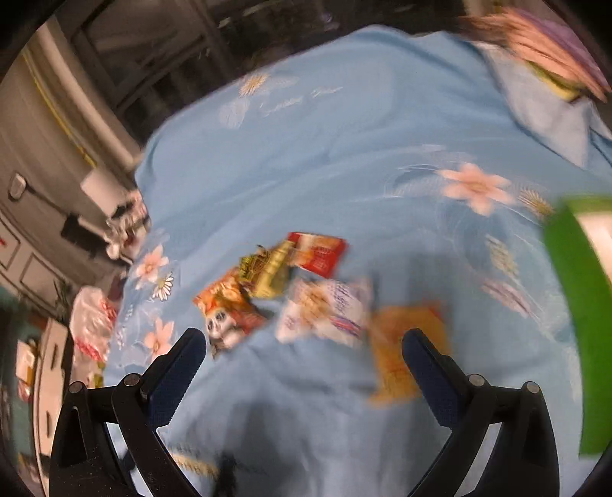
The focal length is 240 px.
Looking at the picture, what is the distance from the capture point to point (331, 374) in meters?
0.199

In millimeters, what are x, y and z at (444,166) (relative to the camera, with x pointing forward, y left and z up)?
(284, -207, 141)

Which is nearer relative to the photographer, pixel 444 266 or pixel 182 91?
pixel 444 266

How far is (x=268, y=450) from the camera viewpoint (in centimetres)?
17.0

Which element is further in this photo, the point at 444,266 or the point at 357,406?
the point at 444,266

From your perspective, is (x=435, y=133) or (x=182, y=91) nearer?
(x=435, y=133)

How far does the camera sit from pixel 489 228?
0.688ft

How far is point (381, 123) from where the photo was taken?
1.207ft

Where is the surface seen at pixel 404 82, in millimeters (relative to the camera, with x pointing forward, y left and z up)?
(328, -194, 346)

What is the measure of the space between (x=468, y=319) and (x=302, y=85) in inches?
18.46

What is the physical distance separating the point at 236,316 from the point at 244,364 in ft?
0.179

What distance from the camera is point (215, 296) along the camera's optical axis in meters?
0.259

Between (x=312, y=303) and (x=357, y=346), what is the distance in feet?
0.193

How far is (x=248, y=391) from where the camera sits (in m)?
0.215

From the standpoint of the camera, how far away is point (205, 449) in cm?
18.3

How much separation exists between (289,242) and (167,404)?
0.228 meters

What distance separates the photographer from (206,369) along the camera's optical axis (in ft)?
0.804

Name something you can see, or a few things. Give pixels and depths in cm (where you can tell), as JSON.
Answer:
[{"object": "green box", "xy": [574, 306]}, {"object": "red packet", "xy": [319, 254], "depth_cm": 26.4}, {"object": "panda packet", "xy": [230, 314], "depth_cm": 23.8}]
